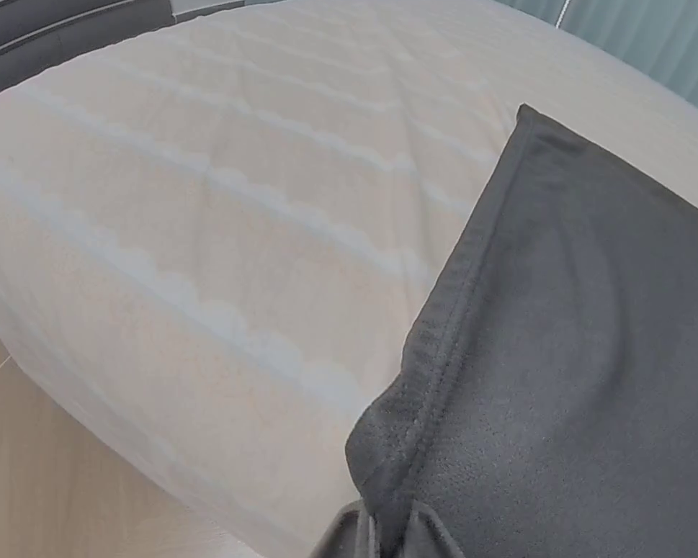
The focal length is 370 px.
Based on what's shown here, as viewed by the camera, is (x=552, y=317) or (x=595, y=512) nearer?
(x=595, y=512)

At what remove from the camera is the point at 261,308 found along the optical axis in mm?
167

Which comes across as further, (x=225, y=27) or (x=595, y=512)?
(x=225, y=27)

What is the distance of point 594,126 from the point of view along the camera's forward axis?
1.302ft

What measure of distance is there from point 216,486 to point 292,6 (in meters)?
0.639

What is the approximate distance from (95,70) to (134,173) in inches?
8.16

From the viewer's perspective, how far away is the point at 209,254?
0.182 meters

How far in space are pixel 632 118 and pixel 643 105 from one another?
18.2 cm

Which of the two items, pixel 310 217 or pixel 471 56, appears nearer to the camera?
pixel 310 217

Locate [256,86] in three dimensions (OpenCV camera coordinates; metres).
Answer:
(-0.082, -0.167, 0.306)

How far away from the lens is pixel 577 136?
0.330 meters

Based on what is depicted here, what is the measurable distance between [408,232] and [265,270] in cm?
8.2

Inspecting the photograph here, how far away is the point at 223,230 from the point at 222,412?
9.4cm

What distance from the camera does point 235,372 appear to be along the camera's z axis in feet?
0.489

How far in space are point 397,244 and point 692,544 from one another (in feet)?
0.694

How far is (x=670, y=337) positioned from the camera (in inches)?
6.97

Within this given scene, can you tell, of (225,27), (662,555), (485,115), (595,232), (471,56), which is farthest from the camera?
(471,56)

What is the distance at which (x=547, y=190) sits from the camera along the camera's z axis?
0.816ft

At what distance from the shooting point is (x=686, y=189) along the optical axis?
352 millimetres

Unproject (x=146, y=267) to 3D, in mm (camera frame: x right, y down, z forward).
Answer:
(-99, -7, 173)

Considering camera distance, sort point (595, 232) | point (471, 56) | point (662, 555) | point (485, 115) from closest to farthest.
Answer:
point (662, 555) < point (595, 232) < point (485, 115) < point (471, 56)

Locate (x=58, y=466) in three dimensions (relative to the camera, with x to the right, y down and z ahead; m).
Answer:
(-0.453, 0.273, 0.451)

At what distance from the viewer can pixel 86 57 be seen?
0.329m
